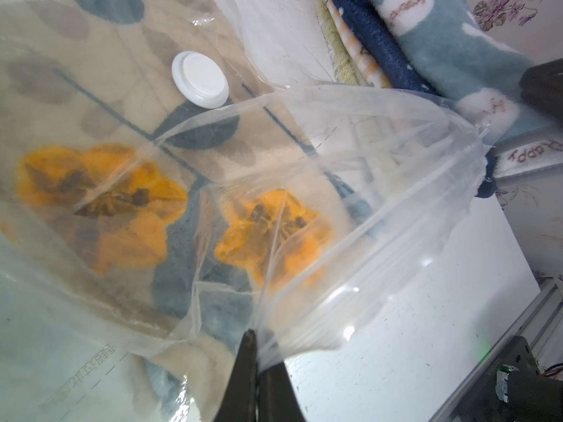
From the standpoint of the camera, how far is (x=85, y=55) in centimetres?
18.2

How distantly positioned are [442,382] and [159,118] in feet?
1.427

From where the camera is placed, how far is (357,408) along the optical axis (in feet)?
0.830

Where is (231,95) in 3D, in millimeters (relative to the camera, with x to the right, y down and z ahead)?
(-55, -117, 250)

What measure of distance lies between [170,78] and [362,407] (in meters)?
0.365

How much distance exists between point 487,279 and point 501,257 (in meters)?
0.074

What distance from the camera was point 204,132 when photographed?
0.714 feet

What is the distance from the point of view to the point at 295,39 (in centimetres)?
34.6

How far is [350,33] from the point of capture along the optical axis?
1.172 ft

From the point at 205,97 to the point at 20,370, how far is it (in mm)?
234

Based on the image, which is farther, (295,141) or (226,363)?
(295,141)

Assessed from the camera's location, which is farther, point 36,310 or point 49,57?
point 49,57

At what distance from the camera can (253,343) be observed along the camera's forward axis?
8.4cm

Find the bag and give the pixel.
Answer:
(401, 164)

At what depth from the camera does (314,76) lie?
342 millimetres

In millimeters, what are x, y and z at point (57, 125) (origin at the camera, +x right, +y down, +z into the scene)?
(-168, -60, 161)

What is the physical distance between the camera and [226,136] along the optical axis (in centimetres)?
22.9

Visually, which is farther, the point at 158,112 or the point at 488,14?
the point at 488,14
